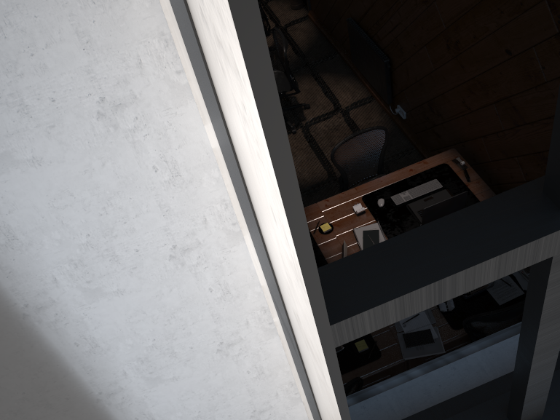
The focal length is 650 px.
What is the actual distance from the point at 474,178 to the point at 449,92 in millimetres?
829

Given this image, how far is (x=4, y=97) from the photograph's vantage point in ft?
2.98

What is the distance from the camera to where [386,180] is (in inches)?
229

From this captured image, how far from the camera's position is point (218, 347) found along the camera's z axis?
1.49 meters

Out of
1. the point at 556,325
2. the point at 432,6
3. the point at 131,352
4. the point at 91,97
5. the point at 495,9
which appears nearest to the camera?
the point at 91,97

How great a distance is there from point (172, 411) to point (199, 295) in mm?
431

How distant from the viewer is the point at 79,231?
1.12 meters

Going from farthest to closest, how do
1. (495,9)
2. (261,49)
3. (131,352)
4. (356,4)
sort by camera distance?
(356,4) → (495,9) → (131,352) → (261,49)

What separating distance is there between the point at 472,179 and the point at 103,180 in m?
4.99

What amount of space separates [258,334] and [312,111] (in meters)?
6.51

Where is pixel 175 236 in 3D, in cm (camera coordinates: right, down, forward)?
(-20, 5, 121)

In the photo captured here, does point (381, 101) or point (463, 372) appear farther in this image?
point (381, 101)

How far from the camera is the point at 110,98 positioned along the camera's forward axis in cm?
97

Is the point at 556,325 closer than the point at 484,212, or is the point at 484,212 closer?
the point at 484,212

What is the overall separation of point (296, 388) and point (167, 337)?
1.60 feet

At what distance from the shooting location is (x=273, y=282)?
0.80 metres

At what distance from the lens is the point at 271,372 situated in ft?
5.37

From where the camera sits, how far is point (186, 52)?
75cm

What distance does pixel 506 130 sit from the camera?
512cm

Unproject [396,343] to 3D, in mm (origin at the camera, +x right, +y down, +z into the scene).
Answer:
(848, 977, 4721)

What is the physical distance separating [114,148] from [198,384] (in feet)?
2.46

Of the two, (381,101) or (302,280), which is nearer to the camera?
(302,280)

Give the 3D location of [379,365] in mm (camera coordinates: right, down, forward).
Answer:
(708, 1110, 4633)
